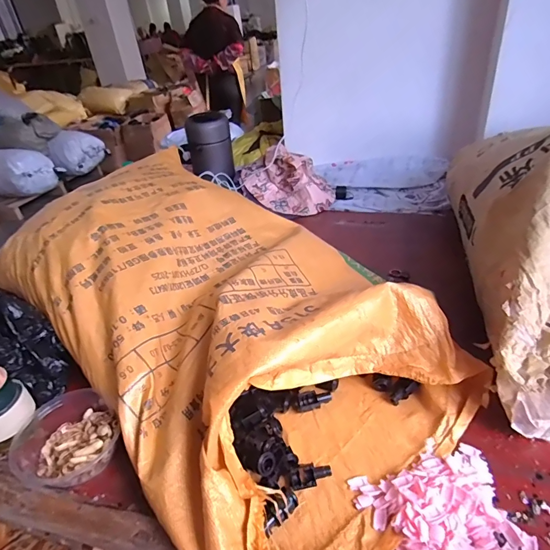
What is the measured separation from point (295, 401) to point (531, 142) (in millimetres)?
609

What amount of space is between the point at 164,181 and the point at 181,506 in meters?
0.619

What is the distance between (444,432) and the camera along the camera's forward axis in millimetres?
508

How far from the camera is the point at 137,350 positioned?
533 mm

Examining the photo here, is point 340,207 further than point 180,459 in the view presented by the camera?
Yes

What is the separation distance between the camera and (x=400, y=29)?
1057mm

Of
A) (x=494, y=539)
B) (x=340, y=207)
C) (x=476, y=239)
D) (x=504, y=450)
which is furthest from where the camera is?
(x=340, y=207)

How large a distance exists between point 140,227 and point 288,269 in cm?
27.8

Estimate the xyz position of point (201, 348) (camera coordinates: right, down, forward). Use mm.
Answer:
(-105, 105, 545)

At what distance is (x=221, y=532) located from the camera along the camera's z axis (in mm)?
382

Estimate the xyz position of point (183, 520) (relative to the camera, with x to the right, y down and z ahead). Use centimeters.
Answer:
(-9.7, 26.1, 40.8)

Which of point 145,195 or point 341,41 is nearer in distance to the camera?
point 145,195

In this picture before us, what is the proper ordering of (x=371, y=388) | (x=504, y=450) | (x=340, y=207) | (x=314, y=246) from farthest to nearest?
(x=340, y=207), (x=314, y=246), (x=371, y=388), (x=504, y=450)

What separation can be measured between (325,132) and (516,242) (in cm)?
87.0

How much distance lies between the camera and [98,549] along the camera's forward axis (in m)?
0.430

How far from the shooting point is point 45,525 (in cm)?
44.8

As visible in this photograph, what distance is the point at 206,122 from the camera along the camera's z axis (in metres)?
1.150

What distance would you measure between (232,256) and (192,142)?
0.605m

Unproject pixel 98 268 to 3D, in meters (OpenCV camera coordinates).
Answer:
(-0.291, -0.011, 0.631)

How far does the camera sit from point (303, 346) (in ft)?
1.525

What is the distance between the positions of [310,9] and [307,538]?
1230 mm

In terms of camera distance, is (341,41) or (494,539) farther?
(341,41)

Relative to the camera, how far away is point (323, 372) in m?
0.552
